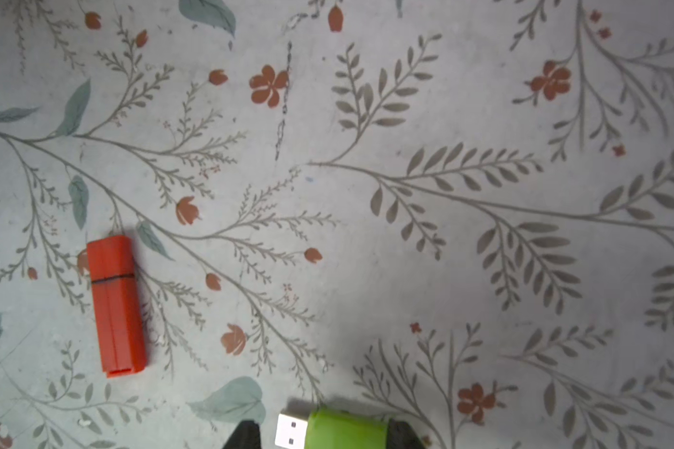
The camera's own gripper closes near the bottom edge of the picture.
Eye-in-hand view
Are your fingers closer to the green USB drive @ column 340, row 447 or the red USB drive @ column 115, row 305?
green USB drive
